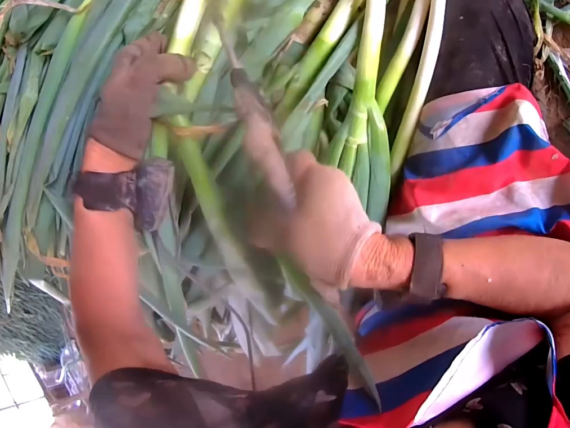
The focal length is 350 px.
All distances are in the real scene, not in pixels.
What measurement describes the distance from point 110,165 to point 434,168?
325 millimetres

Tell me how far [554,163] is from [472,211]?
114 mm

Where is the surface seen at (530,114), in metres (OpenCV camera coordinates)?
(0.262, -0.095, 0.286)

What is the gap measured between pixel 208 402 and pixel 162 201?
0.189m

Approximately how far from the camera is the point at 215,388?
0.265 metres

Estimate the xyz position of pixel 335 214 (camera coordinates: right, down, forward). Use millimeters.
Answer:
(37, 1, 253)

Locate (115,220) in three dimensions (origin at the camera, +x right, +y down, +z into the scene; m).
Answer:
(-0.160, 0.010, 0.300)

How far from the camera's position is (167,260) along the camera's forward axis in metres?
0.395

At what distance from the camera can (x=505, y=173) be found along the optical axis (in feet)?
0.995

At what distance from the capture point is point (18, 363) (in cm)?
223.9

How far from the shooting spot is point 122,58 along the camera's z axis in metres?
0.270

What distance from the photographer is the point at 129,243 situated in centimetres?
33.2

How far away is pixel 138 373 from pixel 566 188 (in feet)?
1.467

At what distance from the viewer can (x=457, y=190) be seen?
1.080 feet

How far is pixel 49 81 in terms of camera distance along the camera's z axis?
33.9cm

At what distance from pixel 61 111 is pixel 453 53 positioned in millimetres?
452

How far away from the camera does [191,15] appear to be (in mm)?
295
